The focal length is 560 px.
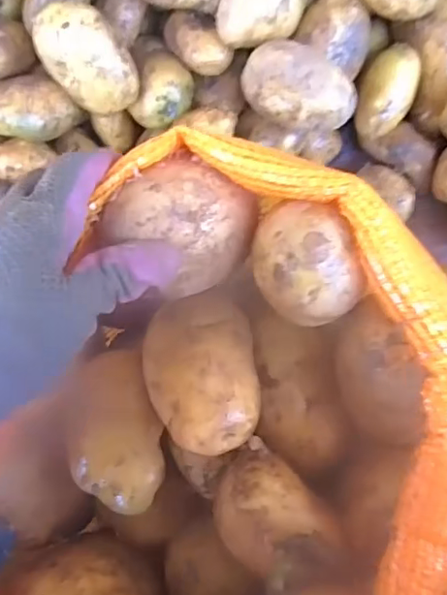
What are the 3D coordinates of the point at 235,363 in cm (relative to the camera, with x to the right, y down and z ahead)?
(0.5, 3.3, 27.8)

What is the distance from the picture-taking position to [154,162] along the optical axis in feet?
0.900

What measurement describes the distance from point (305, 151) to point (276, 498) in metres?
0.436

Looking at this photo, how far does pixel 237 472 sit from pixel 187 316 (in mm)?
87

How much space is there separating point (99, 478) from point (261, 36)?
0.424m

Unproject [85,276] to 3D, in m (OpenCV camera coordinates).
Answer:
(-0.061, -0.009, 0.241)

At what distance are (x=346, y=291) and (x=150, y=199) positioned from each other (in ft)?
0.324

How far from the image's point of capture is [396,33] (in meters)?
0.573

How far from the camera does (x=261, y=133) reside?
1.908ft

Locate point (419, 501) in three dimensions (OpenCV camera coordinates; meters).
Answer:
(0.084, 0.089, 0.246)

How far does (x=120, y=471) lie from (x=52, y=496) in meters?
0.068

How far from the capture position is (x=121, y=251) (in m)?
0.257

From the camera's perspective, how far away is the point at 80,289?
0.239 m

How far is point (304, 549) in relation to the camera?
0.259m

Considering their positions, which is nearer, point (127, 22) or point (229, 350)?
point (229, 350)

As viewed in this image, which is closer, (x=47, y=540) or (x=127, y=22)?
(x=47, y=540)

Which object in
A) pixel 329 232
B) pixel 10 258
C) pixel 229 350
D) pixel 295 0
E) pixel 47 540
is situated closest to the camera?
pixel 10 258

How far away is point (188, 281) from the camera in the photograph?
0.284 meters

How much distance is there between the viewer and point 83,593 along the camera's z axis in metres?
0.281

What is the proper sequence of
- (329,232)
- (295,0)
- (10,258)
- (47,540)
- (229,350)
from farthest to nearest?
1. (295,0)
2. (47,540)
3. (229,350)
4. (329,232)
5. (10,258)

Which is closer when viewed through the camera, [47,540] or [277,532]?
[277,532]

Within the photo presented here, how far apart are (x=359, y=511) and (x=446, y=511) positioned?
56 mm

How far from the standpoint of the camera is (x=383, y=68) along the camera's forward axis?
580 millimetres
